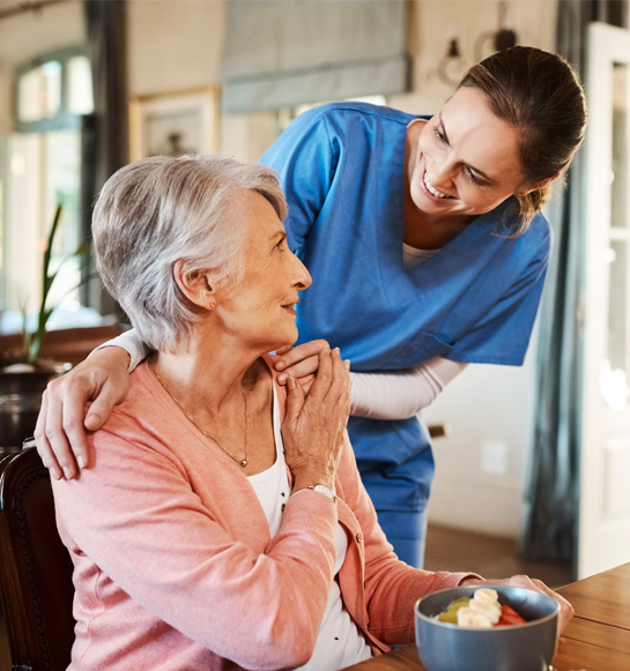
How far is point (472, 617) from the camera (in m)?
0.77
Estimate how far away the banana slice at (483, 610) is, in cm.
78.9
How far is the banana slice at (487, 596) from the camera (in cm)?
82.2
